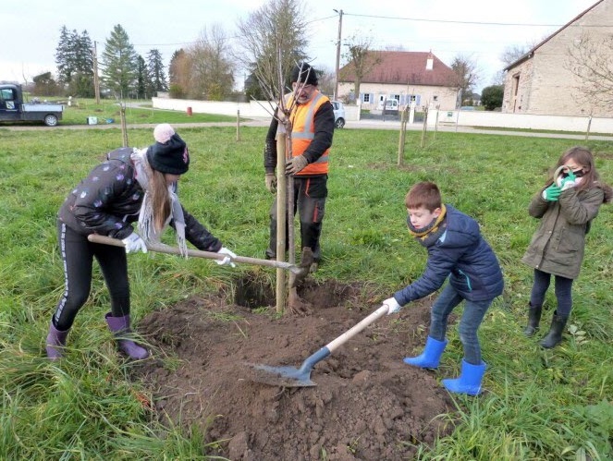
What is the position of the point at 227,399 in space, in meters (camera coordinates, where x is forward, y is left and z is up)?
(2.43, 0.43, -0.92)

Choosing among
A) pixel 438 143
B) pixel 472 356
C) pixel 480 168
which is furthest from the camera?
pixel 438 143

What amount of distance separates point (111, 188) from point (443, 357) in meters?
2.33

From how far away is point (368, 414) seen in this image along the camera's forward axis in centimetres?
234

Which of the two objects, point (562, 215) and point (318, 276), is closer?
point (562, 215)

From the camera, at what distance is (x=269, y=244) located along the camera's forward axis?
4512mm

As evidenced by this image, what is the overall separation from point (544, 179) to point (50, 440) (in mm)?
8814

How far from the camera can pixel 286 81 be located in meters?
3.86

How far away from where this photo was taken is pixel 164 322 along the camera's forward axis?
327 cm

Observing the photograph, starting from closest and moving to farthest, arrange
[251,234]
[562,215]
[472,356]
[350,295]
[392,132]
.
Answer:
[472,356] < [562,215] < [350,295] < [251,234] < [392,132]

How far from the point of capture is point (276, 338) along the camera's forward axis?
121 inches

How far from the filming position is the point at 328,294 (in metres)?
4.04

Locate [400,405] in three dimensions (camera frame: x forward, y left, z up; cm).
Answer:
(243, -52, -96)

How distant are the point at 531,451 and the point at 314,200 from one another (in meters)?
2.50

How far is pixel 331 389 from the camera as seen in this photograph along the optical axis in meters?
2.45

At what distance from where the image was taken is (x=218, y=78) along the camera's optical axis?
3966 cm

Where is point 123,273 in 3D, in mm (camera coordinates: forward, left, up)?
(2861, 1179, -280)

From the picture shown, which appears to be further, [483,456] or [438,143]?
[438,143]

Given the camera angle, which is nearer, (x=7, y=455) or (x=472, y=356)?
(x=7, y=455)

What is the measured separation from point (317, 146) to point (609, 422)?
8.63 feet

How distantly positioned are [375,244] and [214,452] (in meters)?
3.15

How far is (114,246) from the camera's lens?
2723 millimetres

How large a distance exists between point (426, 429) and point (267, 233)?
10.1ft
